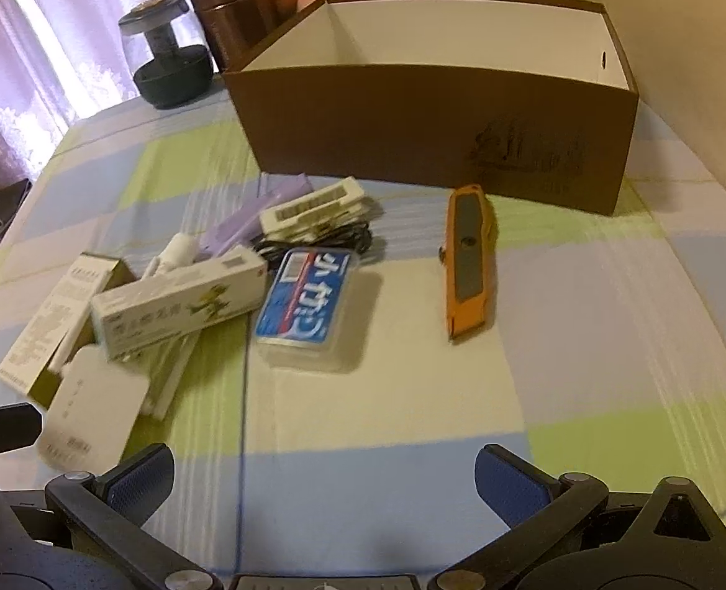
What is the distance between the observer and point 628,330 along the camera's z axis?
282 millimetres

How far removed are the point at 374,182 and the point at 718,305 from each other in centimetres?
31.3

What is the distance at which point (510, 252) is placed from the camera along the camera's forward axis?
34.0cm

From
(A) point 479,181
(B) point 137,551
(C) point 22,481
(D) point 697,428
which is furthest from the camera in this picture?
(A) point 479,181

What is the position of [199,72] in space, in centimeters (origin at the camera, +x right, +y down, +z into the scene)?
(-23.3, -33.4, 60.1)

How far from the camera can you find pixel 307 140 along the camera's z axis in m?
0.403

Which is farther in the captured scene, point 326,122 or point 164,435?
point 326,122

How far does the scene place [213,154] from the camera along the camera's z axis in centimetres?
50.7

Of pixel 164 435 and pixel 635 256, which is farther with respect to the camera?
pixel 635 256

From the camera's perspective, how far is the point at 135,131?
0.594 meters

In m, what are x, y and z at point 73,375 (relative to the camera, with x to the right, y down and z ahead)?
(-0.188, 0.049, 0.257)

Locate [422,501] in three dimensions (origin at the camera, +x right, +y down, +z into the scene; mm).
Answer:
(34, 112, 236)

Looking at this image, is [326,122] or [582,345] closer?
[582,345]

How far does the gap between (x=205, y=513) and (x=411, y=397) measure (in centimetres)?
14.5

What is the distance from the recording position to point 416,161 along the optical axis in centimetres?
38.3

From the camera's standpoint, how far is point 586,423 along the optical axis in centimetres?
24.7

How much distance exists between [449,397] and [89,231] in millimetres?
422

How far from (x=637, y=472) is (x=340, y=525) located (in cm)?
17.6

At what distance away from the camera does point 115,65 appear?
53.19 inches

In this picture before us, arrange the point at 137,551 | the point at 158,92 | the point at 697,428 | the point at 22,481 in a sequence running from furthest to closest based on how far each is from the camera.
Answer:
the point at 158,92, the point at 22,481, the point at 697,428, the point at 137,551

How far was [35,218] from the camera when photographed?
19.78 inches

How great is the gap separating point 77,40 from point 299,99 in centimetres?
146.7

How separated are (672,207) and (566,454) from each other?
0.261 meters
